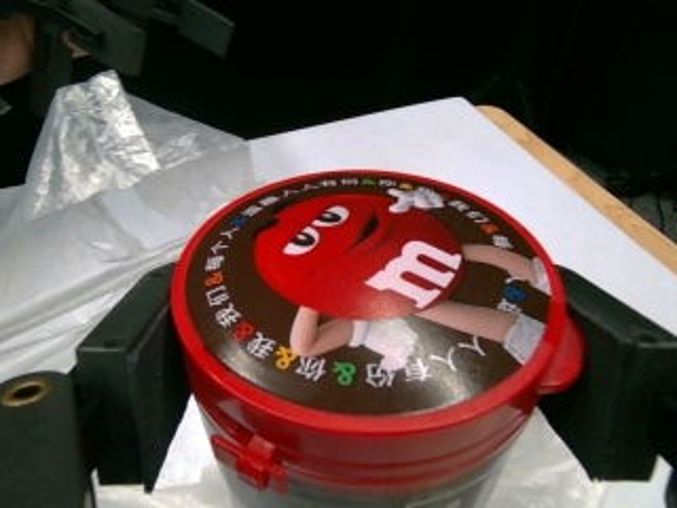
Q1. What depth does the camera see the spot at x=502, y=98 at? I need it in cm.
A1. 142.9cm.

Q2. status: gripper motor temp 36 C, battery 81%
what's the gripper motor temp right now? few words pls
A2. 36 C

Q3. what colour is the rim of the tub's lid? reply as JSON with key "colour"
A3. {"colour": "red"}

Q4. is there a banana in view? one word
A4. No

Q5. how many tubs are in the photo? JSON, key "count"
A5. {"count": 1}

Q6. Which one's further back, the spot at x=383, y=180 or the red-lidded candy tub located at x=373, y=286?
A6. The spot at x=383, y=180.

